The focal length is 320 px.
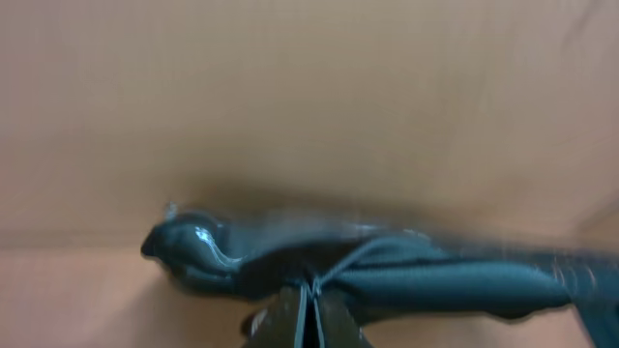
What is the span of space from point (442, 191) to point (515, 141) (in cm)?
17.6

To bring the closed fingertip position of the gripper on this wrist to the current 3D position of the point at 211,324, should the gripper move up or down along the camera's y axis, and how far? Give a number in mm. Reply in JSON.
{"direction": "down", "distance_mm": 230}

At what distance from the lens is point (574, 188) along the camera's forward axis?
31.06 inches

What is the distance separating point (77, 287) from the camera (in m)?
0.54

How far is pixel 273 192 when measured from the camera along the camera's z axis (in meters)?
0.61

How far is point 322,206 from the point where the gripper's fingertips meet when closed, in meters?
0.58

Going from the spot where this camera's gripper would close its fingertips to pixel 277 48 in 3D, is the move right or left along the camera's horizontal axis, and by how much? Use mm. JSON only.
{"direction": "left", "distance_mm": 39}

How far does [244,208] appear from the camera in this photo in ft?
2.06

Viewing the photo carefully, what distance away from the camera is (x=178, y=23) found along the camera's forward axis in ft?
1.11

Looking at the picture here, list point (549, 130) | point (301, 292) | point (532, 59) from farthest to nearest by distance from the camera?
point (549, 130) → point (532, 59) → point (301, 292)

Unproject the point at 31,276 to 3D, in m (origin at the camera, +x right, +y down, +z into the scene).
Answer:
(-0.478, 0.175, 0.532)

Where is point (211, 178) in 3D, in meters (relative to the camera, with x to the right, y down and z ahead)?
(-0.172, 0.006, 0.546)

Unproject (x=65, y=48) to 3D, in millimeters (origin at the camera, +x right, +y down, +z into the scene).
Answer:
(-269, -138, 341)

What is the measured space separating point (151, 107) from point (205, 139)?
87 millimetres

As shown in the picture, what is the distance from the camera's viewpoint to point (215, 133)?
1.538 ft

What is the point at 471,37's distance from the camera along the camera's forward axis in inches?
16.19

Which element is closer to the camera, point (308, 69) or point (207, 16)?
point (207, 16)

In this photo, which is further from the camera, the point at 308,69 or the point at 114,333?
the point at 114,333

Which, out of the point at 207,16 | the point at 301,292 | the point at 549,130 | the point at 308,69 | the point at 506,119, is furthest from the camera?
the point at 549,130

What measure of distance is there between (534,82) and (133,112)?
601 mm

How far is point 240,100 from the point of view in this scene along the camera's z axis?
42.9 centimetres

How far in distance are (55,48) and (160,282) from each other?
413 millimetres

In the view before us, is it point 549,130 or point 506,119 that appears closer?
point 506,119

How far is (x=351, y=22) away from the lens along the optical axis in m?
0.37

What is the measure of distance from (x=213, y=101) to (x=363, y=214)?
1.421 ft

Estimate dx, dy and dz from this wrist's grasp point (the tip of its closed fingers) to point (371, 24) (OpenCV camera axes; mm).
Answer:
(74, -213, 279)

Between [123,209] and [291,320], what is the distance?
2.002ft
